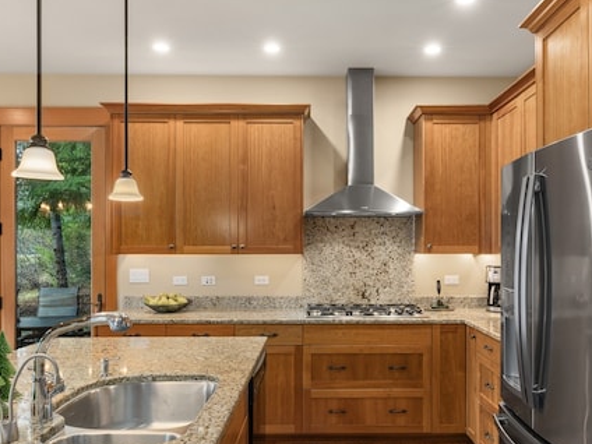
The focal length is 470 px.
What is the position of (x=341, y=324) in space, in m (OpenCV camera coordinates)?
(0.34, 0.76, 3.46)

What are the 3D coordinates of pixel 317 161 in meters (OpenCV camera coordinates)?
(0.20, -0.53, 4.16)

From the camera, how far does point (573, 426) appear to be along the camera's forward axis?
58.0 inches

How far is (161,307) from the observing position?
383 cm

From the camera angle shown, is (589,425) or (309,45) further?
(309,45)

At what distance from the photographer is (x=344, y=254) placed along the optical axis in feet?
13.5

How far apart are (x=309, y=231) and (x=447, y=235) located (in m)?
1.16

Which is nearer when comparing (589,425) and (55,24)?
(589,425)

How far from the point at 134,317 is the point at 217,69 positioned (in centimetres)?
212

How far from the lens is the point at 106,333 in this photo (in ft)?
12.5

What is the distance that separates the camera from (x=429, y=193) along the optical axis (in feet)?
12.3

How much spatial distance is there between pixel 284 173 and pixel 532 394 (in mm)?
2586

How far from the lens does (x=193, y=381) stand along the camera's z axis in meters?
1.83

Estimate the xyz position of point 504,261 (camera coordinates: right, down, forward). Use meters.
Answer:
(0.94, 0.18, 2.08)

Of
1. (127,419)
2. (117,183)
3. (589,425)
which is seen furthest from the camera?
(117,183)

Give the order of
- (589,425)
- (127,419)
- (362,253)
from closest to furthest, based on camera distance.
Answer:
1. (589,425)
2. (127,419)
3. (362,253)

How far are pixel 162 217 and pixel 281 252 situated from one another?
3.25ft

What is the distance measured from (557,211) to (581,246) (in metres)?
0.17

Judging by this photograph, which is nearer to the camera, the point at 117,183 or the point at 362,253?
the point at 117,183

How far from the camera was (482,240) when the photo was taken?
3.71 m

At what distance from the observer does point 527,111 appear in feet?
10.3

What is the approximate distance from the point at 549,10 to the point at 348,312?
8.01 ft

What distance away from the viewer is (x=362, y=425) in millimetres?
3411
